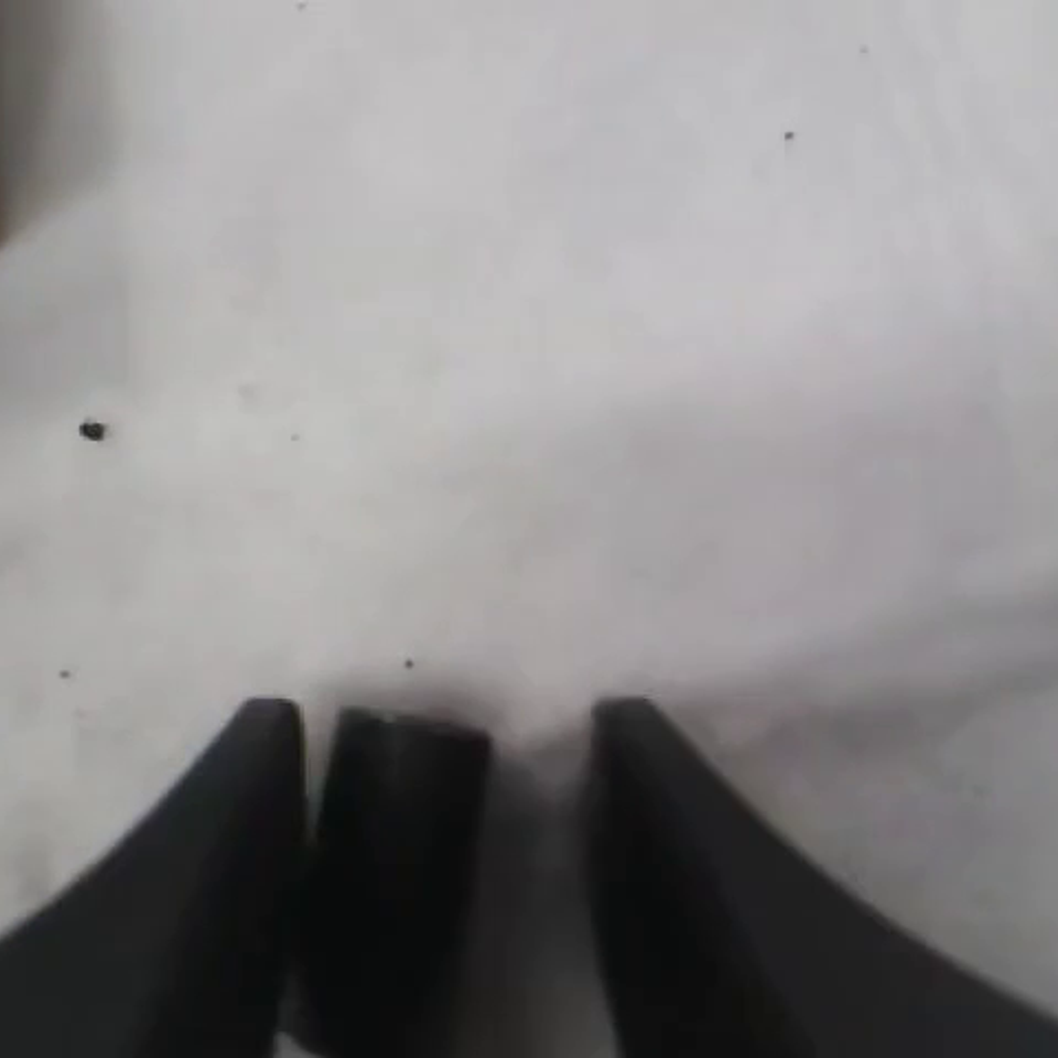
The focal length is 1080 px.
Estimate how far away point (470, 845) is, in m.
0.12
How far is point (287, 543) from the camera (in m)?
0.14
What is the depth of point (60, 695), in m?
0.14
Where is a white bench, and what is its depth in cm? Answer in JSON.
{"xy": [629, 331], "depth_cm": 14.0}
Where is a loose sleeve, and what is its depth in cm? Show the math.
Pixel: (391, 851)
Endpoints: (304, 875), (467, 905)
Size in pixels = sqrt((467 - 304)^2 + (905 - 875)^2) = 166 px
Physical size ≈ 1.8 cm
Depth = focal length * physical size / size in pixels = 1080 * 1.8 / 166 = 11.7 cm
